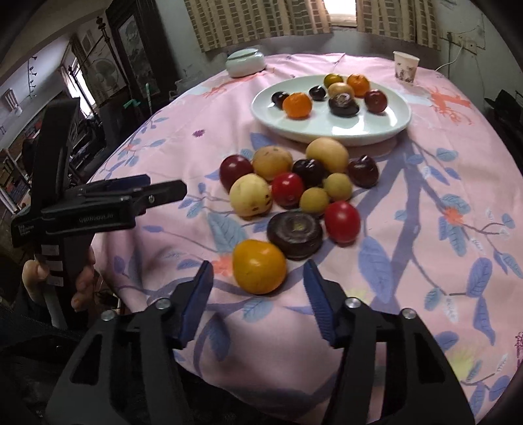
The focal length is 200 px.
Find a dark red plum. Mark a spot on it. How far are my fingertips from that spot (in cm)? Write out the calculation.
Where the fingertips would meet: at (260, 269), depth ≈ 12.9 cm
Dark red plum: at (236, 168), depth ≈ 20.0 cm
Forward = object depth − fingertip depth = 20.0 − 12.9 = 7.1 cm
Right of the fingertips ≈ -2.4 cm
Down from the fingertips ≈ -8.2 cm
Total distance = √(forward² + right² + down²) = √(7.1² + (-2.4)² + (-8.2)²) = 11.1 cm
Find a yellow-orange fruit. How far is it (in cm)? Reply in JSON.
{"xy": [259, 265], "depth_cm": 12.6}
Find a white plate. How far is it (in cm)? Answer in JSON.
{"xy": [330, 126], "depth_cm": 25.2}
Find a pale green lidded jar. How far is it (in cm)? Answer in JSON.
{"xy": [245, 63], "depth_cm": 51.9}
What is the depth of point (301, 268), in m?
0.15
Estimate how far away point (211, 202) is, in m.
0.22
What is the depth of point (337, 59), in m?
0.49
